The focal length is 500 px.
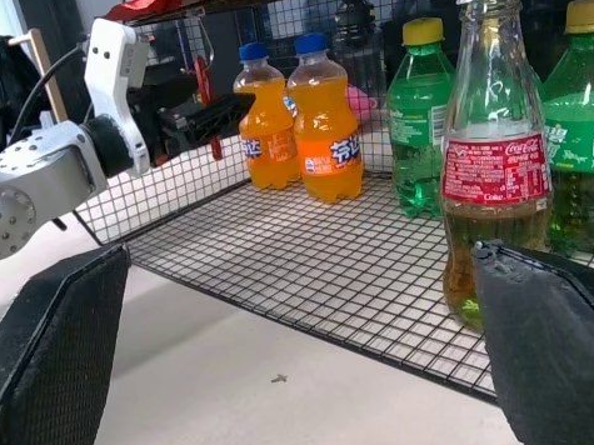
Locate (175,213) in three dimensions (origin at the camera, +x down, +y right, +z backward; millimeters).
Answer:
(-10, -130, -522)

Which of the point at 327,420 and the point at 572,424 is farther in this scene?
the point at 327,420

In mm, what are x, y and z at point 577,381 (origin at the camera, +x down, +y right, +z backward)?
(22, 38, -71)

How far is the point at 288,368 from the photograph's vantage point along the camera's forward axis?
0.275 metres

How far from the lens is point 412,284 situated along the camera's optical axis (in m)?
0.333

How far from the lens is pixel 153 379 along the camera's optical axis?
0.281 m

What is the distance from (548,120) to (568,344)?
0.278m

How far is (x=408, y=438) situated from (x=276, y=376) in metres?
0.077

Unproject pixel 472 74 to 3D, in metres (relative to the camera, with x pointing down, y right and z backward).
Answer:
(-0.073, 0.086, -0.249)

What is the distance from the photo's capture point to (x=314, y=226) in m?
0.440

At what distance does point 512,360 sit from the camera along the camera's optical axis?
0.086 meters

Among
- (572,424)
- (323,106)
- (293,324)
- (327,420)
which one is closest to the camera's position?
(572,424)

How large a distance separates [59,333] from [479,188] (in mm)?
223

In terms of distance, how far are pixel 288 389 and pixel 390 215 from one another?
21.8 centimetres

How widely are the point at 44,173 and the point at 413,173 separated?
27.4 cm

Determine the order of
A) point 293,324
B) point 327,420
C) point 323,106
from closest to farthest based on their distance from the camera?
point 327,420, point 293,324, point 323,106

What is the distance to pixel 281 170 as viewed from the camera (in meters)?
0.529

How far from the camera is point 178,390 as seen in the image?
27.0cm

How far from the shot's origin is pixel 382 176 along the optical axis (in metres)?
0.515

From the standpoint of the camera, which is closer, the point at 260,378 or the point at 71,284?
the point at 71,284

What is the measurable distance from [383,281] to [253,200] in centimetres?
21.9

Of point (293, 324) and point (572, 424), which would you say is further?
point (293, 324)

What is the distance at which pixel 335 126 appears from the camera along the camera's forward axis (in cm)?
44.6
